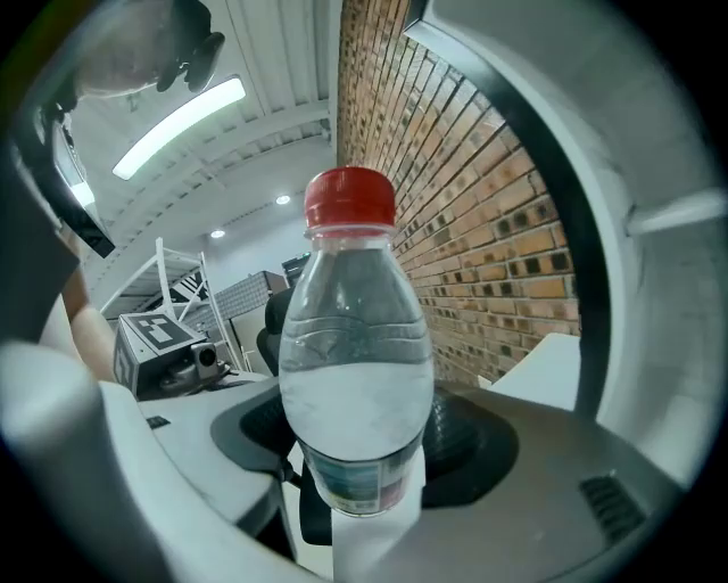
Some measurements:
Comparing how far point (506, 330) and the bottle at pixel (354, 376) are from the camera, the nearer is the bottle at pixel (354, 376).
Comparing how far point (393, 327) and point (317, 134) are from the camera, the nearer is point (393, 327).
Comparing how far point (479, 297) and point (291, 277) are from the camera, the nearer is point (479, 297).
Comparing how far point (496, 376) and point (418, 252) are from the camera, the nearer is point (496, 376).
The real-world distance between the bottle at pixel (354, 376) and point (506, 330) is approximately 65.7 cm.
